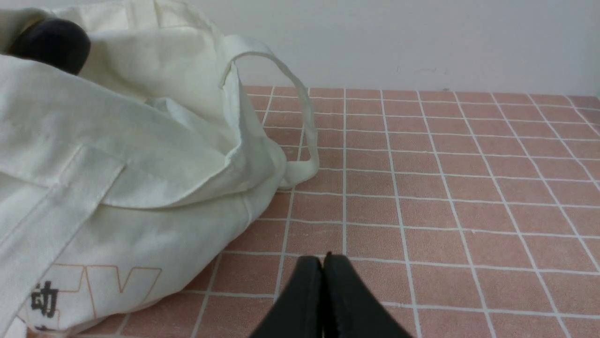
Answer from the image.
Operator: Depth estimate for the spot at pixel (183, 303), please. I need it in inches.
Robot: 11 inches.
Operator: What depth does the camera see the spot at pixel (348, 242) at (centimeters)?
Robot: 32 centimeters.
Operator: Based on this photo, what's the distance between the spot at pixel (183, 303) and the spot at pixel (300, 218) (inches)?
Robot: 4 inches.
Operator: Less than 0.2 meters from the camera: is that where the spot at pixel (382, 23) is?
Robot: Nope.
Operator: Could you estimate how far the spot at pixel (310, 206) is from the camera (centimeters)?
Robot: 35 centimeters.
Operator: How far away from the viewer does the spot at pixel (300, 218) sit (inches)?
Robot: 13 inches.
